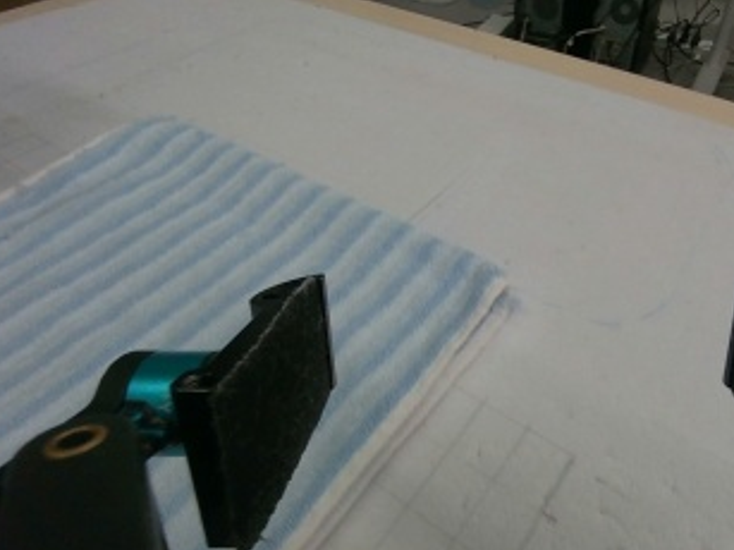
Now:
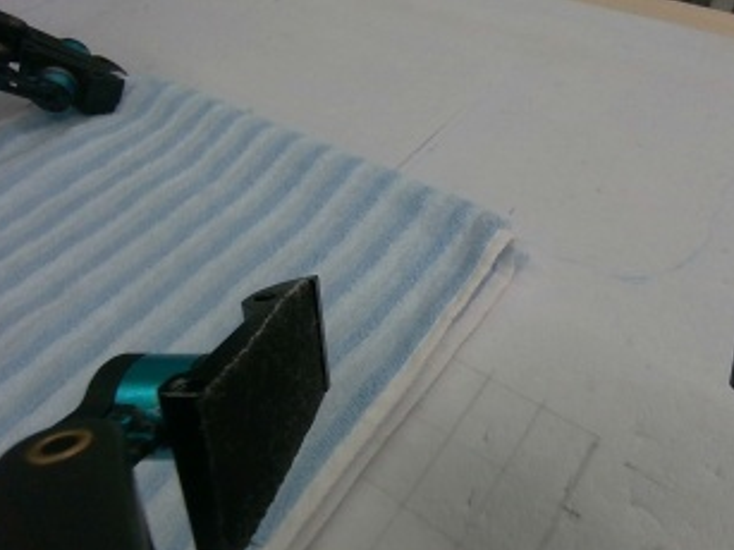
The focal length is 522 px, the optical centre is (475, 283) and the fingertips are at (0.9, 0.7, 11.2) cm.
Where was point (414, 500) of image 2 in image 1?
[417, 503]
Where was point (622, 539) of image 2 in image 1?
[591, 540]
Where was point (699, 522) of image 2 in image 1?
[655, 529]
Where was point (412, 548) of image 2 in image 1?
[415, 542]
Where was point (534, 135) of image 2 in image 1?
[529, 196]
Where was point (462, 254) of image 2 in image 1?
[464, 297]
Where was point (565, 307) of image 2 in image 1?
[550, 345]
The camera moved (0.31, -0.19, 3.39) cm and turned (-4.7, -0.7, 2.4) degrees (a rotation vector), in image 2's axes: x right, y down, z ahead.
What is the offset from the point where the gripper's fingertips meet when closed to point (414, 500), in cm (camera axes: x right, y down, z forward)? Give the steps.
In image 1: (417, 503)
Lens distortion: small
Without the rotation = (417, 503) rotated by (4.7, 0.7, -2.4) degrees = (433, 456)
Shift in y = 456 − 500 = -44 px
Pixels from centre = 456 − 283 = 173 px
Depth = (focal length × move down − pixels from centre × move ahead) ÷ shift = (522 × (-0.19) − 173 × 3.39) ÷ (-44) = (-99.18 − 586.47) ÷ (-44) = -685.65 ÷ (-44) = 15.6 cm
Right of the camera = (x − centre x) × depth ÷ focal length = (414 − 475) × 15.6 ÷ 522 = -1.8 cm
Down from the camera = (y − centre y) × depth ÷ focal length = (500 − 283) × 15.6 ÷ 522 = 6.5 cm
Offset = (right, down, depth) − fingertips = (-1.8, 6.5, 15.6) − (0.9, 0.7, 11.2) = (-2.7, 5.8, 4.4) cm
Between the fingers? no
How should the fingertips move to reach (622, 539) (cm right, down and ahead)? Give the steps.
In image 1: (591, 540)
Lens distortion: small
Without the rotation = (591, 540) rotated by (4.7, 0.7, -2.4) degrees = (603, 484)
Shift in y = 484 − 539 = -55 px
Pixels from centre = 484 − 283 = 201 px
Depth = (focal length × move down − pixels from centre × move ahead) ÷ shift = (522 × (-0.19) − 201 × 3.39) ÷ (-55) = (-99.18 − 681.39) ÷ (-55) = -780.57 ÷ (-55) = 14.2 cm
Right of the camera = (x − centre x) × depth ÷ focal length = (622 − 475) × 14.2 ÷ 522 = 4.0 cm
Down from the camera = (y − centre y) × depth ÷ focal length = (539 − 283) × 14.2 ÷ 522 = 7.0 cm
Offset = (right, down, depth) − fingertips = (4.0, 7.0, 14.2) − (0.9, 0.7, 11.2) = (3.1, 6.3, 3.0) cm
Between the fingers? no
